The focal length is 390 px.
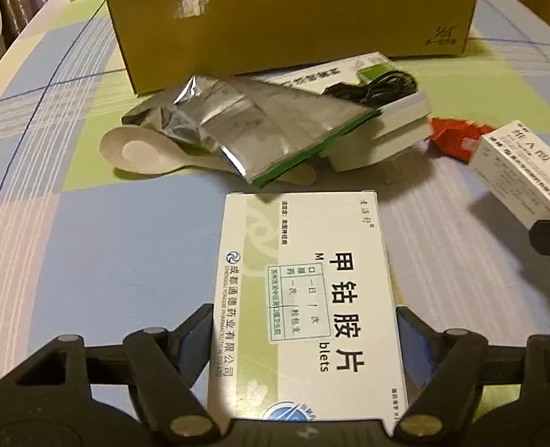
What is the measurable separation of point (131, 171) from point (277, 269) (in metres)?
0.16

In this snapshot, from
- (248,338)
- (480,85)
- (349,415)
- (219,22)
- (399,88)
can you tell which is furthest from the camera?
(480,85)

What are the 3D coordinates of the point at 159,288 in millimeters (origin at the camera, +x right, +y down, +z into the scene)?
(-67, 37, 218)

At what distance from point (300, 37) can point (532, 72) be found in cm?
26.2

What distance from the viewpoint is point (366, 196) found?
0.18 metres

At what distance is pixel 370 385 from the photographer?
0.409ft

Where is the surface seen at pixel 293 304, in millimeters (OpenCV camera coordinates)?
(7, 31, 148)

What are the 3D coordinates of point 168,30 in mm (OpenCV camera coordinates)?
(-91, -157, 289)

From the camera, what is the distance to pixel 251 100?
7.97 inches

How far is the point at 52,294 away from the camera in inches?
8.58

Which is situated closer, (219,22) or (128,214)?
(128,214)

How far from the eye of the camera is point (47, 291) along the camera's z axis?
21.9 cm

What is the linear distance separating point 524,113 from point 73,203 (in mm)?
386

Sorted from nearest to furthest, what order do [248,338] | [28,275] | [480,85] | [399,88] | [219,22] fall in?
[248,338], [28,275], [399,88], [219,22], [480,85]

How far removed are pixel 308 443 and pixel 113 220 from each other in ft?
0.74

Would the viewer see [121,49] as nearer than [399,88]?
No

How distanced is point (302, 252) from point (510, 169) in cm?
11.9

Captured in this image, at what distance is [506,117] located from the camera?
29.4 centimetres

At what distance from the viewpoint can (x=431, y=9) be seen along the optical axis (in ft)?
1.01

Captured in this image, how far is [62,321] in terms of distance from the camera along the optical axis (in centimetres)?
20.7

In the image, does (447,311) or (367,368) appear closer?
(367,368)

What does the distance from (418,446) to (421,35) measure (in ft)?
1.21

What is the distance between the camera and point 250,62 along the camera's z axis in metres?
0.33
